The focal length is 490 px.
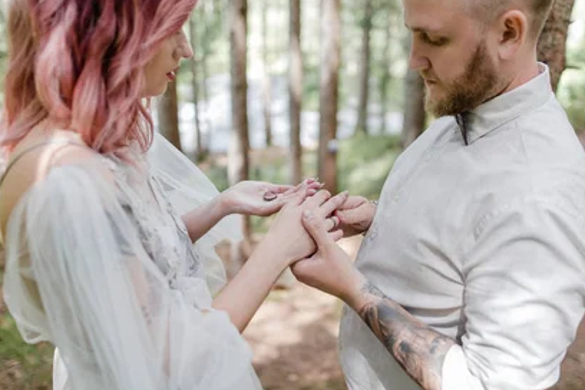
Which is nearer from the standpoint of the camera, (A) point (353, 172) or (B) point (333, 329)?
(B) point (333, 329)

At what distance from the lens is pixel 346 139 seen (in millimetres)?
17622

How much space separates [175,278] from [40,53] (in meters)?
0.79

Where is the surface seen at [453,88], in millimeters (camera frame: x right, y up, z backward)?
(527, 347, -1568)

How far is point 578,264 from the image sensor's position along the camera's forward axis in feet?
4.16

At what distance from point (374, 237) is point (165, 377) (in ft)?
2.83

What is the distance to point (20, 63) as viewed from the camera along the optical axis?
62.5 inches

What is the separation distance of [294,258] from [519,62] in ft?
3.24

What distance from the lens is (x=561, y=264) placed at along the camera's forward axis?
126 centimetres

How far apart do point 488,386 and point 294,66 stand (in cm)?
981

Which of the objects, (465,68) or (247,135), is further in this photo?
(247,135)

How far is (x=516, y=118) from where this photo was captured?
1547 millimetres

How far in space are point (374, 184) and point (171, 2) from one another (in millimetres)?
11860

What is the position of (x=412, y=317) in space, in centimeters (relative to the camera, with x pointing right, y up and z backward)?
(39, -40, -156)

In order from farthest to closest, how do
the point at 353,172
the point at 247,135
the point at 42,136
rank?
the point at 353,172
the point at 247,135
the point at 42,136

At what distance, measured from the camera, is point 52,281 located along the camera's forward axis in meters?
1.44

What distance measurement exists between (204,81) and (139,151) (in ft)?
75.0

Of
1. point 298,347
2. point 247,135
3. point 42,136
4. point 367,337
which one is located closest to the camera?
point 42,136

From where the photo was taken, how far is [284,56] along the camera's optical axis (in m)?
35.8

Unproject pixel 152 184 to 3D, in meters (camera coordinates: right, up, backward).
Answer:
(-0.53, 0.04, -1.90)

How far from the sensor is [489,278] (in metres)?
1.32

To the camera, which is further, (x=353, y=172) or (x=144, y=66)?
(x=353, y=172)

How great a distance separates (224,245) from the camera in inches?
431
